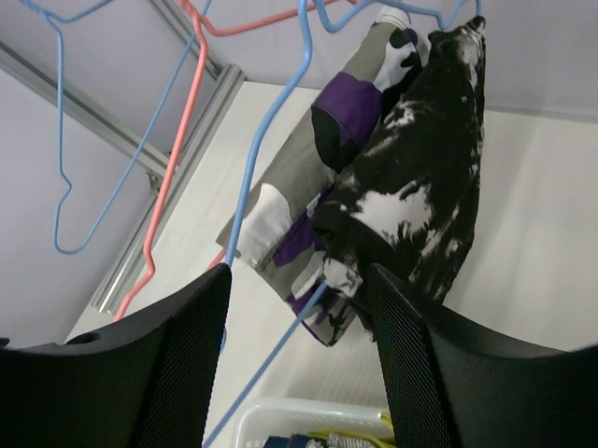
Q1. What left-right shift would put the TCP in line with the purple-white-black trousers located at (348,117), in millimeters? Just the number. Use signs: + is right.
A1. 40

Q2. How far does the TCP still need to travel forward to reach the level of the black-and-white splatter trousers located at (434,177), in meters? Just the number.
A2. 0.112

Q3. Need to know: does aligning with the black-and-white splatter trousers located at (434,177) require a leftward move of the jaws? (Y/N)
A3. N.

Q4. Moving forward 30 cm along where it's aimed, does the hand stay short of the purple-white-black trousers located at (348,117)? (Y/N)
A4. N.

